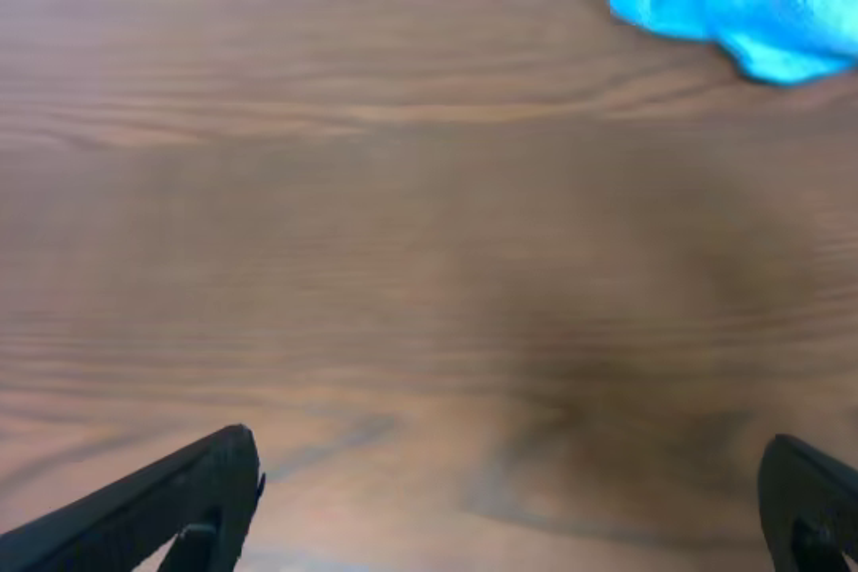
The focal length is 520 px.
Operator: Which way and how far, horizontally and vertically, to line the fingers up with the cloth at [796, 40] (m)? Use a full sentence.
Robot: Depth aside, aligning with the cloth at [796, 40] needs a move of 0.171m right and 0.077m up.
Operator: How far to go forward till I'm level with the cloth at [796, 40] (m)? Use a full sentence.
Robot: Depth-wise, along the approach, the cloth at [796, 40] lies in front of the fingers by 0.264m.
